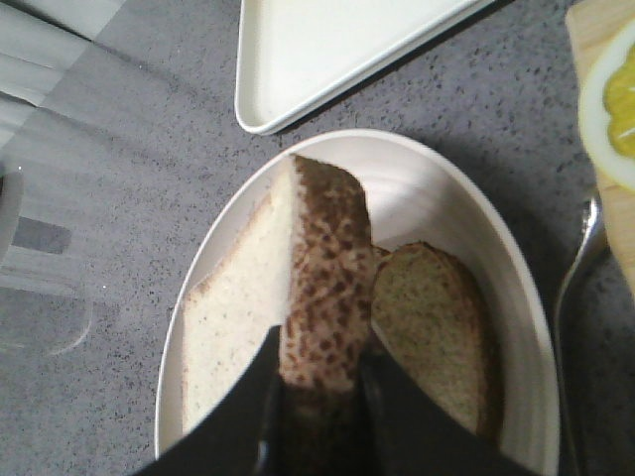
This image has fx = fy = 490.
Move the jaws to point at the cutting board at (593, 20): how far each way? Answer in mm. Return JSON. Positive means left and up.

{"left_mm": -82, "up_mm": 77}

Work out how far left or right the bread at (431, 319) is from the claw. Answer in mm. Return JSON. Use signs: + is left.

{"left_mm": -33}

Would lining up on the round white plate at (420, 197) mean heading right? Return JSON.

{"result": true}

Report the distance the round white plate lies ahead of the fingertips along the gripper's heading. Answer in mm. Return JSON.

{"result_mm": 72}

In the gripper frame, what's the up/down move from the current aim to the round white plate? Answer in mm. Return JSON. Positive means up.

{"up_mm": 19}

